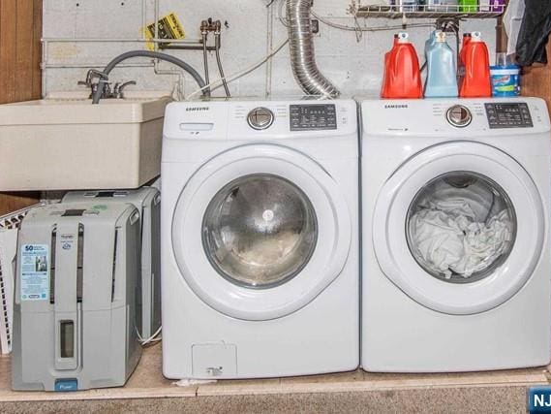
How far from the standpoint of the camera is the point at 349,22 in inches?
97.6

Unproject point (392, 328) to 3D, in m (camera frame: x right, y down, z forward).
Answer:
(0.38, 0.39, 1.71)

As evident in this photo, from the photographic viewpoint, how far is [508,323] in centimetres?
171

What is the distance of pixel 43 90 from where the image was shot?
97.5 inches

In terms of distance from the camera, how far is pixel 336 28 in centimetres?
248

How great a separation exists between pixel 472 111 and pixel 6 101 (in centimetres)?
176

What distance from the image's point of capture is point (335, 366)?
172 cm

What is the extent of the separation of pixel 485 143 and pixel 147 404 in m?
1.35

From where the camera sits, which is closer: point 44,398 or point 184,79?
point 44,398

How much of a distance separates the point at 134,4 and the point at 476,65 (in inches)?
61.6

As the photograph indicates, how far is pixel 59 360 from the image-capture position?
167 centimetres

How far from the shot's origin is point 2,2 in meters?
2.06

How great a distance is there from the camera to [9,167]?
6.17 ft

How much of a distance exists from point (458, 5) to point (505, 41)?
29cm

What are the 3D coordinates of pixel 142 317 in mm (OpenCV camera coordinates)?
(-500, 416, 1979)

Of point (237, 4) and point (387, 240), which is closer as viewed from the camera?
point (387, 240)

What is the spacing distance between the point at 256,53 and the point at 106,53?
71 cm

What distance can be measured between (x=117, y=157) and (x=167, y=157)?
29 cm

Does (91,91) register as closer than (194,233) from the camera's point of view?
No

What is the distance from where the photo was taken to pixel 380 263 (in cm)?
167

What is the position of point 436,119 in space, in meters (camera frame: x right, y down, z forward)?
(0.52, -0.28, 1.69)
